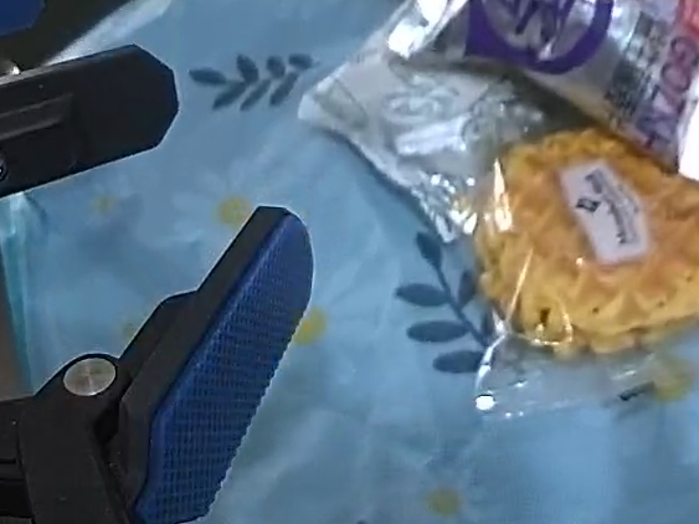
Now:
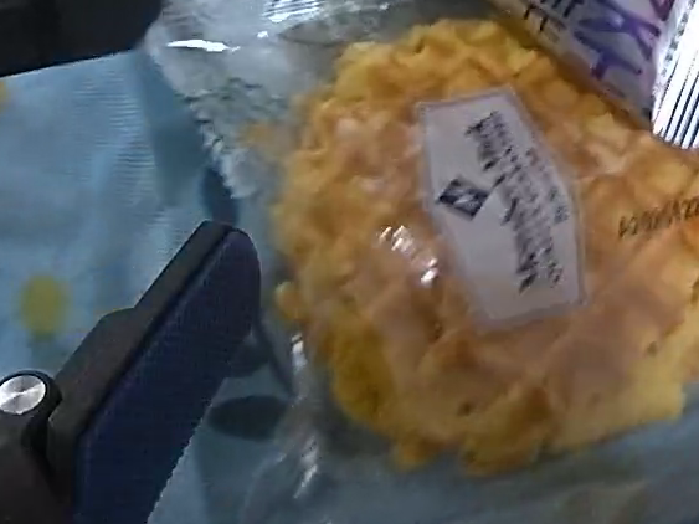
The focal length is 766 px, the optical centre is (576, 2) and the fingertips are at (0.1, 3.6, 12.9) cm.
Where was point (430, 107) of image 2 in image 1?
[562, 171]
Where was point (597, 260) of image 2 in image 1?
[656, 236]
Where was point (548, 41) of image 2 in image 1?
[621, 132]
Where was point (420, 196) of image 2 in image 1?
[564, 209]
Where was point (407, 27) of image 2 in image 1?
[542, 135]
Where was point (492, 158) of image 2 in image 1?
[599, 188]
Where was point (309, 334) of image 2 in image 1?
[507, 293]
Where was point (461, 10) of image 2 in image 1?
[572, 124]
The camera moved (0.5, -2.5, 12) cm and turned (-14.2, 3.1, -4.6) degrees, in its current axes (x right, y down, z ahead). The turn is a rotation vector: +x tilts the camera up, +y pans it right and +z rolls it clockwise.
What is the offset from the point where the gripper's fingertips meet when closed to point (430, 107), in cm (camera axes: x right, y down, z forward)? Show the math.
Same point in image 1: (562, 171)
Lens distortion: small
With the camera's turn undone = (562, 171) rotated by (14.2, -3.1, 4.6) degrees = (515, -24)
Disparity in y = -24 - 107 = -131 px
Pixels from centre = -24 - 2 = -26 px
Depth = (focal length × move down - pixels from centre × move ahead) / disparity = (766 × (-2.5) - (-26) × 12) / (-131) = (-1915 - (-312)) / (-131) = -1603 / (-131) = 12.2 cm
Right of the camera = (x - centre x) × depth / focal length = (430 - 576) × 12.2 / 766 = -2.3 cm
Down from the camera = (y - centre y) × depth / focal length = (107 - 2) × 12.2 / 766 = 1.7 cm
From the fingertips = (right, down, depth) - fingertips = (-2.3, 1.7, 12.2) - (0.1, 3.6, 12.9) = (-2.4, -1.9, -0.7) cm
Would closing now pinch that exact spot? no
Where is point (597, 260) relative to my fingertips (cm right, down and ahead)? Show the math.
Same point in image 1: (656, 236)
Lens distortion: small
With the camera's turn undone = (656, 236) rotated by (14.2, -3.1, 4.6) degrees = (601, 43)
Disparity in y = 43 - 260 = -217 px
Pixels from centre = 43 - 2 = 41 px
Depth = (focal length × move down - pixels from centre × move ahead) / disparity = (766 × (-2.5) - 41 × 12) / (-217) = (-1915 - 492) / (-217) = -2407 / (-217) = 11.1 cm
Right of the camera ≈ 0.3 cm
Down from the camera ≈ 3.9 cm
From the fingertips = (right, down, depth) - fingertips = (0.3, 3.9, 11.1) - (0.1, 3.6, 12.9) = (0.2, 0.3, -1.8) cm
Would closing now pinch that exact spot? yes
